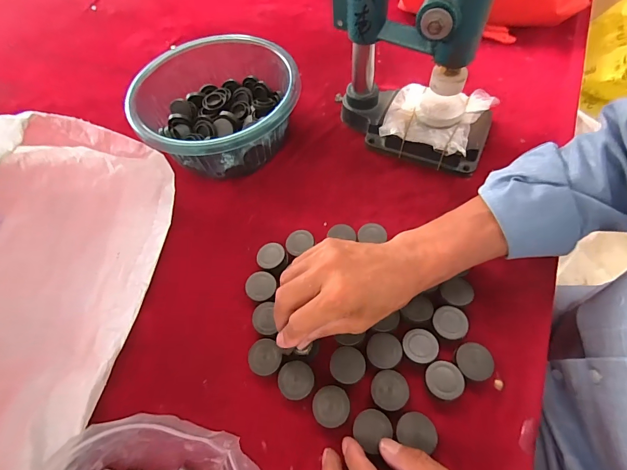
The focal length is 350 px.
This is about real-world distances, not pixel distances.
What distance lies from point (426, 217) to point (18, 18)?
95.1 cm

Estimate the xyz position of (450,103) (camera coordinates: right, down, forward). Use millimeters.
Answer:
(173, -166, 440)

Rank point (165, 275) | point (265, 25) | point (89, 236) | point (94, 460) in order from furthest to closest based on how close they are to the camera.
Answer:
point (265, 25) > point (89, 236) > point (165, 275) > point (94, 460)

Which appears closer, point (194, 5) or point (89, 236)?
point (89, 236)

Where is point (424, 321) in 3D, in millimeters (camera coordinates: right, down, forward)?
(108, 84, 339)

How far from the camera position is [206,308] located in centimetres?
38.2

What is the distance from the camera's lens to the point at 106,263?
413 mm

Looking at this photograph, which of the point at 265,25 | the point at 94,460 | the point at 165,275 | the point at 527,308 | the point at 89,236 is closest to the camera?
the point at 94,460

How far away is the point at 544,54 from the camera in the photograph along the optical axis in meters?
0.558

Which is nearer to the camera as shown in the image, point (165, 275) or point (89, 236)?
point (165, 275)

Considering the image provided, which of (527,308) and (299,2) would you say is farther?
(299,2)

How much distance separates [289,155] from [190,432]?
0.343 m

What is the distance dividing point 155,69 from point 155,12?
35.7cm

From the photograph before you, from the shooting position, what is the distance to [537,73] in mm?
543

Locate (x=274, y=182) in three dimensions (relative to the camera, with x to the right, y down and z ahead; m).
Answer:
(-0.052, -0.070, 0.461)

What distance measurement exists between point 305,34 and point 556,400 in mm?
665

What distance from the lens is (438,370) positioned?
31.6 centimetres

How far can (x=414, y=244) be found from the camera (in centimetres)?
31.6

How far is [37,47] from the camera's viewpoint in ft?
2.192

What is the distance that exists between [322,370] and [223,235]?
19.7cm

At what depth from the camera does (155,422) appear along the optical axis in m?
0.275

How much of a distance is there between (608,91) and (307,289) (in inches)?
42.98

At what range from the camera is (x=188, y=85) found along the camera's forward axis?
51.4cm
